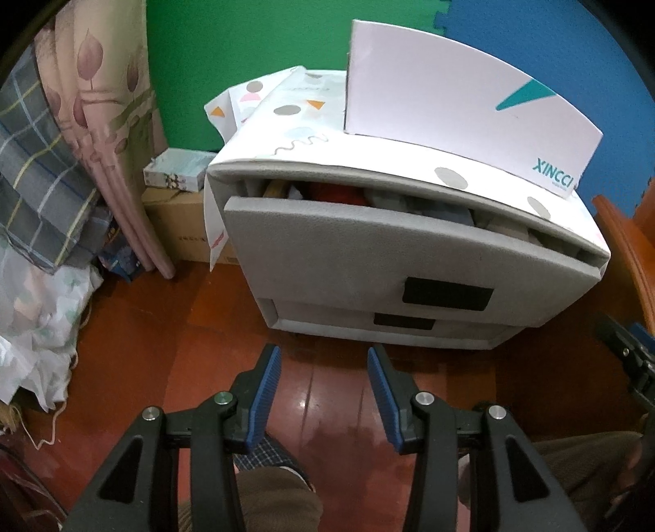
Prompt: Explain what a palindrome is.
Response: A palindrome is a word or phrase that reads the same forwards and backwards, such as "level".

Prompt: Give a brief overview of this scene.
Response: A two-handled grey nightstand-like cabinet stands on a reddish-brown tiled floor, with its top drawer partly open and a white box on top. A floral curtain, plaid fabric, a white plastic bag and some boxes are on the left, with green and blue panels behind the cabinet. Two black grippers with blue pads reach in from the bottom, and parts of a person's legs are visible below.

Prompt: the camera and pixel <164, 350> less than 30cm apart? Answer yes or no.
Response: No.

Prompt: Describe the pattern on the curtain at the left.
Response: The curtain has a botanical print of pinkish, leaf-like or bud-like shapes on stems over a pale background.

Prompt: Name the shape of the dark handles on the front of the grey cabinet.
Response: Roughly rectangular

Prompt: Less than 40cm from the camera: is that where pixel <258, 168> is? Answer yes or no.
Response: Yes.

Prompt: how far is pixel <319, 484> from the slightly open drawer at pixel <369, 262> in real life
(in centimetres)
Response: 46.1

